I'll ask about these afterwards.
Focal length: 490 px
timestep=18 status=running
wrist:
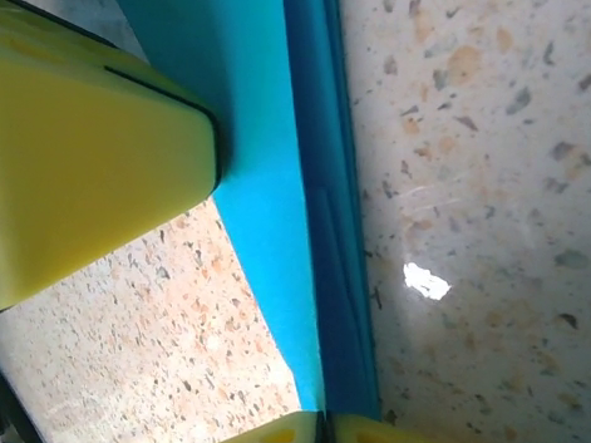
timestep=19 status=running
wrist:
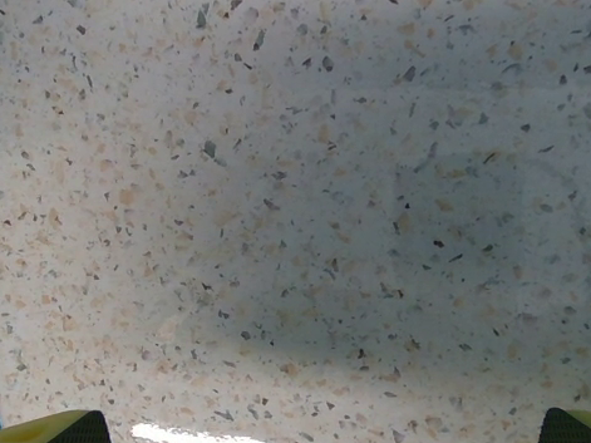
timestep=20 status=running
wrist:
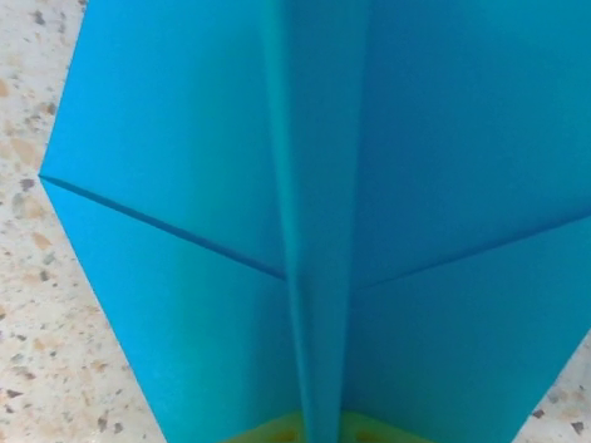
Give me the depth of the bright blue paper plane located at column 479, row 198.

78 millimetres from the camera.

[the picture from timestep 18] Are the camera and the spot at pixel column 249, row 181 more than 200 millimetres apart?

nope

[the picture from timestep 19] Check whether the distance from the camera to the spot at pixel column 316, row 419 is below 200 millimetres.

yep

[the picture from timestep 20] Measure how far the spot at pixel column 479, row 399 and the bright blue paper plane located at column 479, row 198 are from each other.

~36 millimetres

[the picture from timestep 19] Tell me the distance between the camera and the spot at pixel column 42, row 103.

I'd say 139 millimetres.

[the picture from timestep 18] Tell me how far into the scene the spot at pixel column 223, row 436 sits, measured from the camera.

Its depth is about 140 millimetres.

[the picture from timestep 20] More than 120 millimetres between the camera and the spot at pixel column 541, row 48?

nope

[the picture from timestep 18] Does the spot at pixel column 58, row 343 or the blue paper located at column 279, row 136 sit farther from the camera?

The spot at pixel column 58, row 343, by depth.

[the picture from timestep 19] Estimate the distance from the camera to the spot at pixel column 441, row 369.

That's 109 millimetres.

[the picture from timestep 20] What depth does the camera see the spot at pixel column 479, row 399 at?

Estimated at 84 millimetres.

